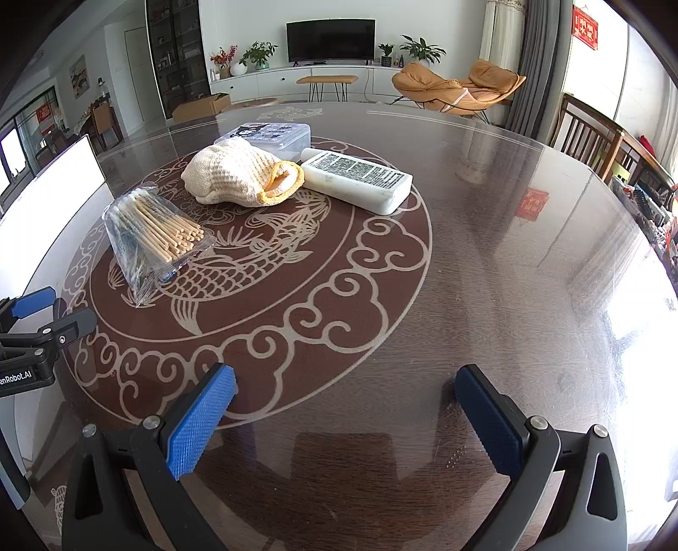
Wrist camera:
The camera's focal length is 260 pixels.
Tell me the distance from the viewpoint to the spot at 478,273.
6.2 in

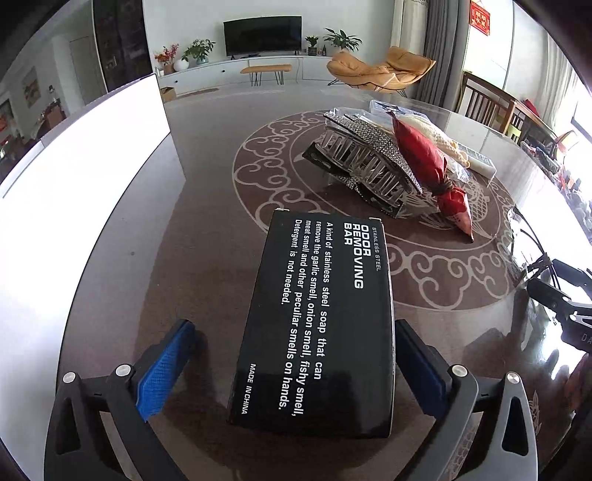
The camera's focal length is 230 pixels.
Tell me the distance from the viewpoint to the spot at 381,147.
5.4 in

